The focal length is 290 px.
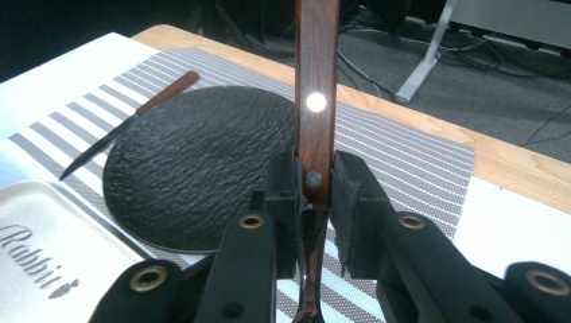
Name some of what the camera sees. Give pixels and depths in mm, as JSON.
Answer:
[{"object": "wooden-handled utensil", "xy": [317, 81], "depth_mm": 87}]

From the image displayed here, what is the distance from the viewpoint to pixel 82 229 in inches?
9.91

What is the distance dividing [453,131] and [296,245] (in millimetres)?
358

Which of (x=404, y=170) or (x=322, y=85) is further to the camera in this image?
(x=404, y=170)

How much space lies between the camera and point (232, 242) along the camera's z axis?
6.3 cm

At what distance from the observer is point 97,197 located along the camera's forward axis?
0.905 feet

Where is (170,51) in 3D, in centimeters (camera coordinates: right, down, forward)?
(-17.8, -17.3, 45.5)

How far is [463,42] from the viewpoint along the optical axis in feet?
5.457

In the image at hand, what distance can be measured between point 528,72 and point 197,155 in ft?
6.205

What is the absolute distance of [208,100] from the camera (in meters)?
0.342

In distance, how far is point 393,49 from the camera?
1696 mm

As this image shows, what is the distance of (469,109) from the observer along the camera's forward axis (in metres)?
1.334

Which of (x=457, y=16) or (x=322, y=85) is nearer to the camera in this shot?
(x=322, y=85)

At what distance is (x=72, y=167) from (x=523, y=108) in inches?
66.90

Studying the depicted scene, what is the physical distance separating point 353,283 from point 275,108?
19.7 centimetres

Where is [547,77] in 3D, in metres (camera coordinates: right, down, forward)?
(1.348, -0.436, 1.488)

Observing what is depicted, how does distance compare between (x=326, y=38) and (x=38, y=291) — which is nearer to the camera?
(x=326, y=38)

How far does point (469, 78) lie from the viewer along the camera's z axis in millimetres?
1490
